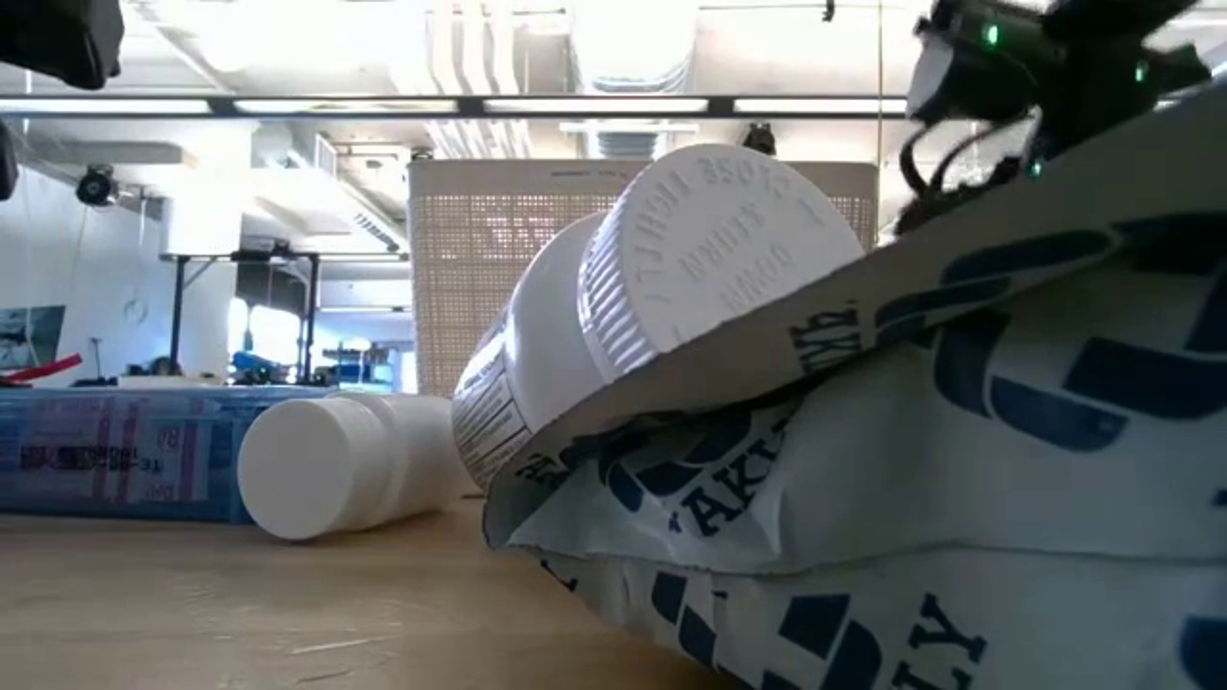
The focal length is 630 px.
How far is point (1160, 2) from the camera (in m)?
0.35
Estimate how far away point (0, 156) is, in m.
0.28
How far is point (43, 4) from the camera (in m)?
0.23
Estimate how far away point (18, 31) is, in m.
0.25
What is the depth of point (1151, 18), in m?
0.36
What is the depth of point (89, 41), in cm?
25.1
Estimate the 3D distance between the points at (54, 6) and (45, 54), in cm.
3.1
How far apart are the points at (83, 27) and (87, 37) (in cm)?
0.5
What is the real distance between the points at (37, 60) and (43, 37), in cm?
1.5
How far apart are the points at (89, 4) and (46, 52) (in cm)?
3.9
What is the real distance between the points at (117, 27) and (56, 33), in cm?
2.5
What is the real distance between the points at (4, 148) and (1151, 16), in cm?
59.8
